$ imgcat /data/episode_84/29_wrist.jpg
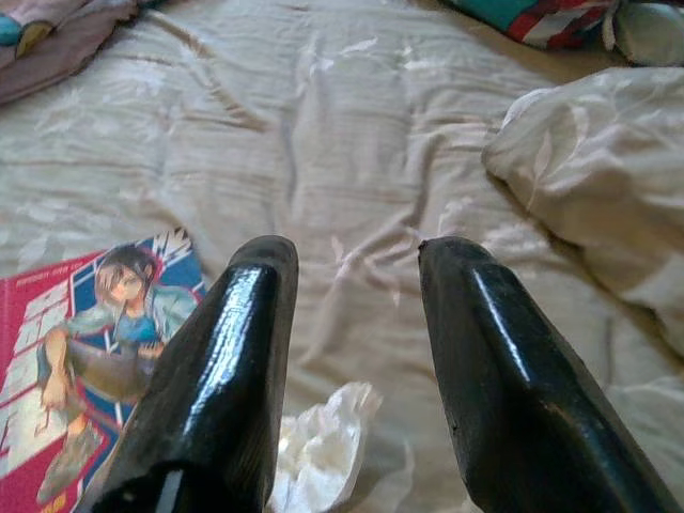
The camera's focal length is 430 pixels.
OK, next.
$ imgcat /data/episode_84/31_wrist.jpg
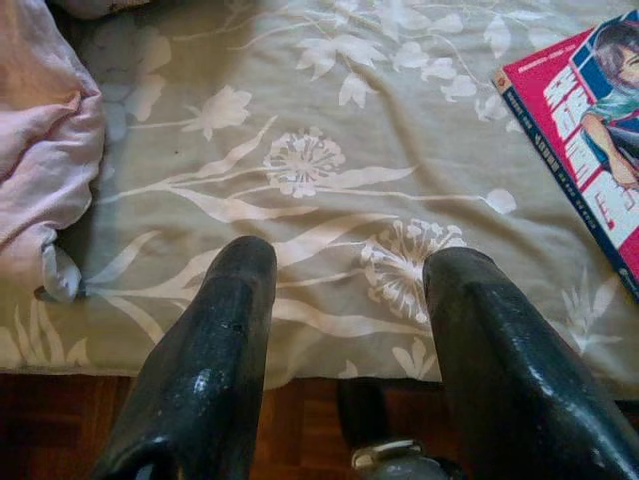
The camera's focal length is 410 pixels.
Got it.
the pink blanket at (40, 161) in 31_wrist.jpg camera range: 24.9 cm.
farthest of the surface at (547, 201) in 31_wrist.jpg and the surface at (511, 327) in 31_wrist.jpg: The surface at (547, 201) in 31_wrist.jpg.
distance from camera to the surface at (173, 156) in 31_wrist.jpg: 29.8 cm.
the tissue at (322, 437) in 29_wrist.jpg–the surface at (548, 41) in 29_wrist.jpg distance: 63.5 cm.
